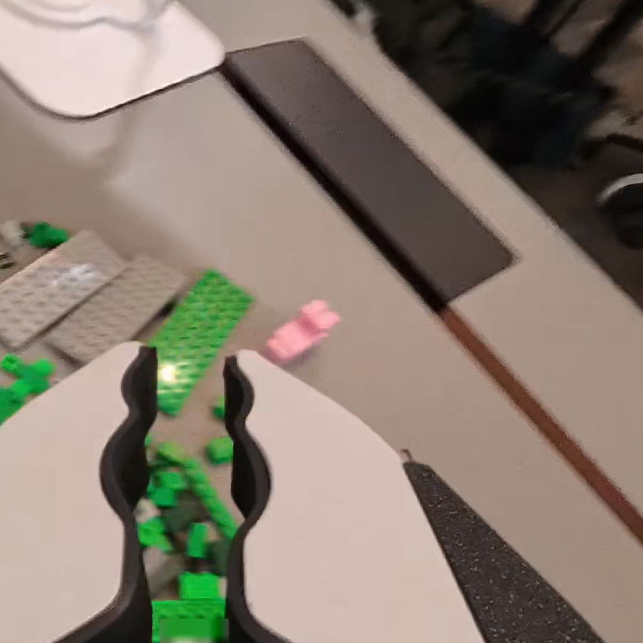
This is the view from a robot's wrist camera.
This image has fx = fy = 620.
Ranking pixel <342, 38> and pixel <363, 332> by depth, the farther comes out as pixel <342, 38>.
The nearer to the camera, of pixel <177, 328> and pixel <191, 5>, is pixel <177, 328>.
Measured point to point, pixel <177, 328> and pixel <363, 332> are 12.0 cm apart.
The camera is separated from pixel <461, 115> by 194.3 cm.
